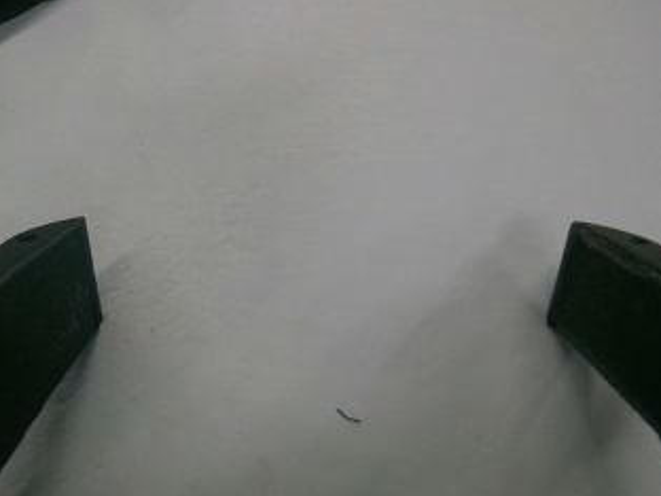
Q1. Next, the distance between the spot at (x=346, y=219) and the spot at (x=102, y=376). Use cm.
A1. 6.1

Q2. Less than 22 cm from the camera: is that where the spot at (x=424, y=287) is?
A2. Yes.

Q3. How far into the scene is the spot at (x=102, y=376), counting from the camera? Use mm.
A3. 87

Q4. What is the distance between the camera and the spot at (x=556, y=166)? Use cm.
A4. 11.8

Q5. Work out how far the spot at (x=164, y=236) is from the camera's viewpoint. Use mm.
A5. 100

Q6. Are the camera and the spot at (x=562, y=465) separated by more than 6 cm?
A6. Yes.

